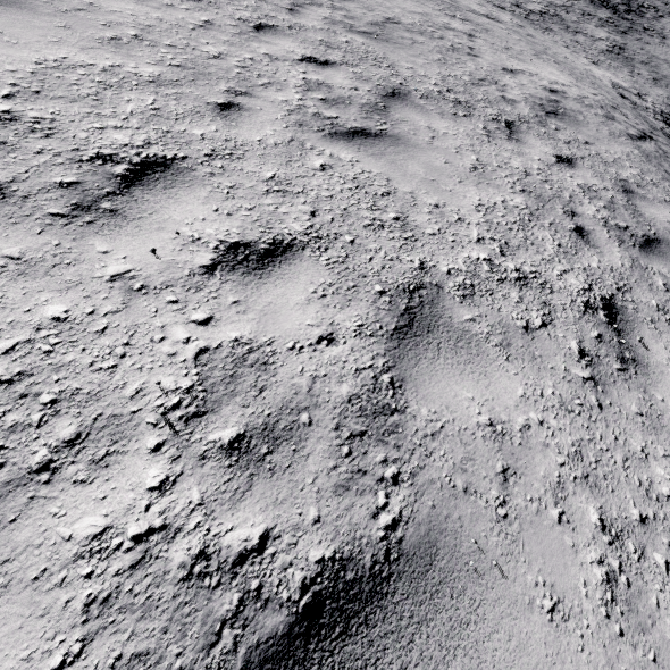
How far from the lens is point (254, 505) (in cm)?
152

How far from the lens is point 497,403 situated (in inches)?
89.4

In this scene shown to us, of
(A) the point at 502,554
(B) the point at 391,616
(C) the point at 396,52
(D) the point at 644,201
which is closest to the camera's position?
(B) the point at 391,616

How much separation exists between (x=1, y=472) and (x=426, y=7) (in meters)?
14.2

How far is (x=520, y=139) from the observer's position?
224 inches

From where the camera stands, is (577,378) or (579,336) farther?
(579,336)

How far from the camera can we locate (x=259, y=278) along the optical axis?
2.28m

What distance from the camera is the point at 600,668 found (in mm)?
1589

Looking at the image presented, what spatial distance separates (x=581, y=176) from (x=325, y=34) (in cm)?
464

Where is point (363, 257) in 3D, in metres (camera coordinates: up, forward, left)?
(0.58, 2.71, -0.22)

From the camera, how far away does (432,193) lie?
3.65 meters

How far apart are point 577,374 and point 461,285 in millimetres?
1069

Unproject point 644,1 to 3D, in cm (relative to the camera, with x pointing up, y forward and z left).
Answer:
(3549, 3791, -3295)

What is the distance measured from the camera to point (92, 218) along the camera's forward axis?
2.18 metres

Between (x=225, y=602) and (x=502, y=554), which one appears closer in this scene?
(x=225, y=602)

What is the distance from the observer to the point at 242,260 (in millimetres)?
2329

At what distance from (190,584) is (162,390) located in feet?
2.61

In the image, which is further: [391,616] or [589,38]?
[589,38]

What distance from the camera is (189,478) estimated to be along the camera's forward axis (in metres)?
1.51

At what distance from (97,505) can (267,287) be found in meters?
1.37

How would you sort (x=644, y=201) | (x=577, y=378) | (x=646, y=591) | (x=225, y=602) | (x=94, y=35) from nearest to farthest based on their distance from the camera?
(x=225, y=602) < (x=646, y=591) < (x=577, y=378) < (x=94, y=35) < (x=644, y=201)

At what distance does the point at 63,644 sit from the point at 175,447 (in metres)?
0.65

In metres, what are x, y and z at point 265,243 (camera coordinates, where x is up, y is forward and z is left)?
(0.63, 2.49, 0.48)
